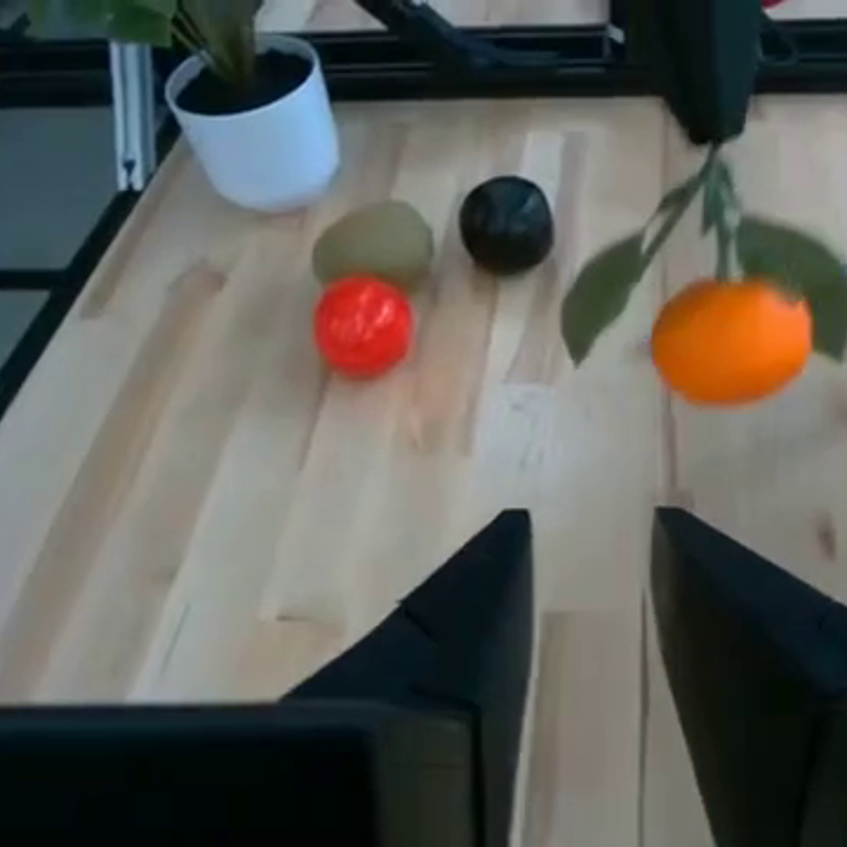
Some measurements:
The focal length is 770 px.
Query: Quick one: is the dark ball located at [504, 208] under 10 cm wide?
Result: Yes.
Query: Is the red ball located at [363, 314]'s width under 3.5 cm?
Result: No.
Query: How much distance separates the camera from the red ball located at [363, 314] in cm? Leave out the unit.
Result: 40.6
